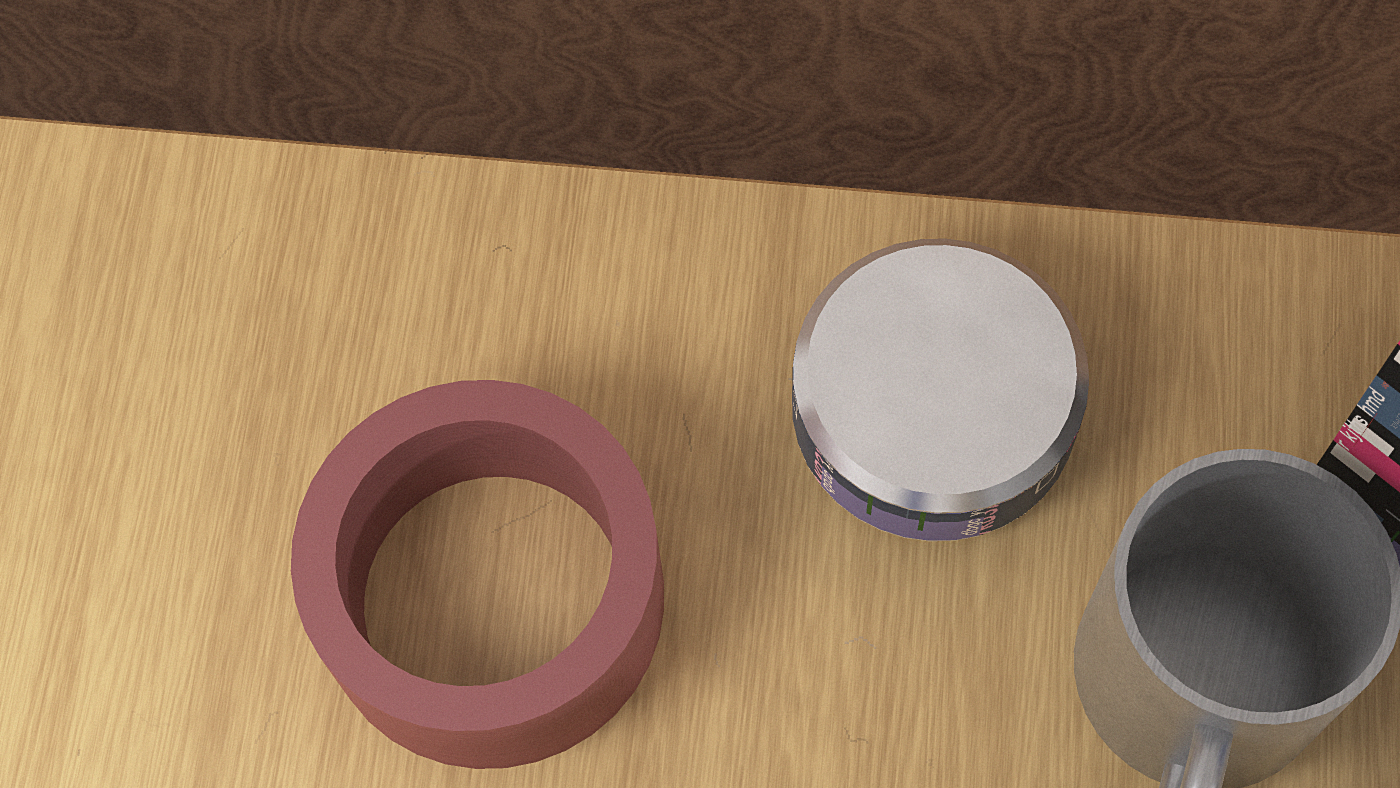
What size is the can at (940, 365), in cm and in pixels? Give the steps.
Real size ≈ 8.8 cm
Edge pixels: (940, 239), (940, 540)
Apparent size = 540 − 239 = 301 px
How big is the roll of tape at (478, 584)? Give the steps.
Real size ≈ 10.8 cm
Edge pixels: (439, 385), (515, 765)
Apparent size = √((515 − 439)² + (765 − 385)²) = 388 px
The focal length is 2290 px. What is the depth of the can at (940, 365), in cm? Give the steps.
Distance from the camera = focal length × real size ÷ apparent size = 2290 × 8.8 ÷ 301 = 67.0 cm
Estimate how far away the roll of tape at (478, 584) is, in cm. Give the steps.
Distance from the camera = focal length × real size ÷ apparent size = 2290 × 10.8 ÷ 388 = 63.7 cm
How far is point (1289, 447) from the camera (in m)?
0.680
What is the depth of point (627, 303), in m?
0.703
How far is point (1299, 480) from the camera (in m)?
0.596
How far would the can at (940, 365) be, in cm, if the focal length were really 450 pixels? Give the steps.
Distance from the camera = focal length × real size ÷ apparent size = 450 × 8.8 ÷ 301 = 13.2 cm
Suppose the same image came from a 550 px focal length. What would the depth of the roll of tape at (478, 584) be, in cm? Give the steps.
Distance from the camera = focal length × real size ÷ apparent size = 550 × 10.8 ÷ 388 = 15.3 cm
